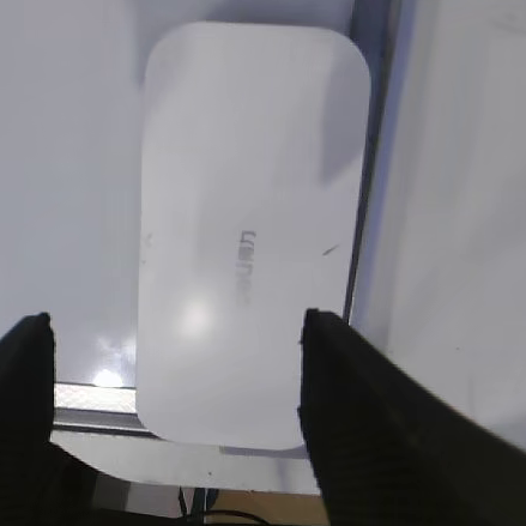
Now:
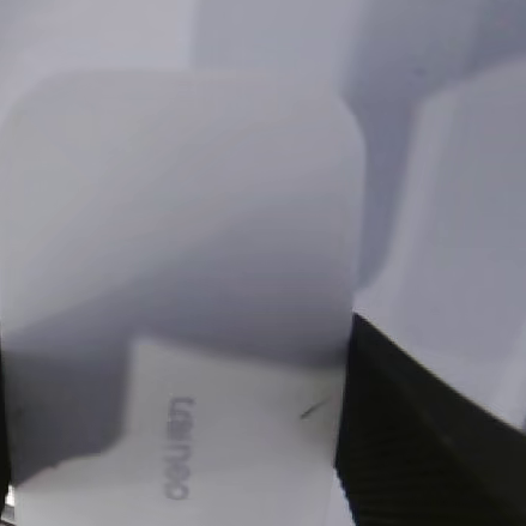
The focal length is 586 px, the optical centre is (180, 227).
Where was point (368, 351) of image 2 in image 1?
on the gripper
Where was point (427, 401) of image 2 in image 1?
on the gripper
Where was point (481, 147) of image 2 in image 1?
out of view
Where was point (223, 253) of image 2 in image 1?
out of view
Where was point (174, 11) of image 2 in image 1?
out of view
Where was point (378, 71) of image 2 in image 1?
out of view
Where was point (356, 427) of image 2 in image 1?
on the gripper
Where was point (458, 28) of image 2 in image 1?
out of view
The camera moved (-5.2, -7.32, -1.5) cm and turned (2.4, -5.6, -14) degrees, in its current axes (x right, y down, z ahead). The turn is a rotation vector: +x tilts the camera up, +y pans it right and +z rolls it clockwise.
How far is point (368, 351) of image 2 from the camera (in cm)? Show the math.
Match in image 1: it moves with the camera, so can't triangulate
Estimated depth ≈ 9.8 cm
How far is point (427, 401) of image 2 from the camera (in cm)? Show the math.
Match in image 1: it moves with the camera, so can't triangulate
Estimated depth ≈ 8.4 cm
